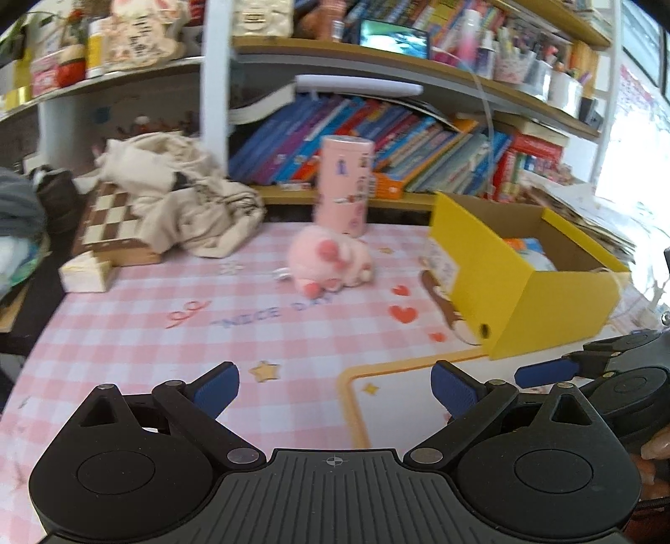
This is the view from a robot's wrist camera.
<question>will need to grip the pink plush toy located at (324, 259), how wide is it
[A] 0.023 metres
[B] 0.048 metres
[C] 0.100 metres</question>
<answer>C</answer>
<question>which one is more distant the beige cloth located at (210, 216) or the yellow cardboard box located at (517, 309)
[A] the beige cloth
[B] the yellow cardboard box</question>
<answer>A</answer>
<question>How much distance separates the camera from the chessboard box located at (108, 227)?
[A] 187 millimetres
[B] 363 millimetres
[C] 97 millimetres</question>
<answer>B</answer>
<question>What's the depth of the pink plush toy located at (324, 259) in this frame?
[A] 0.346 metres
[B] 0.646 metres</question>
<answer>A</answer>
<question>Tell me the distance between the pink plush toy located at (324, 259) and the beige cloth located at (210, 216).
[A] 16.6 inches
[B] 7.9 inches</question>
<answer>B</answer>
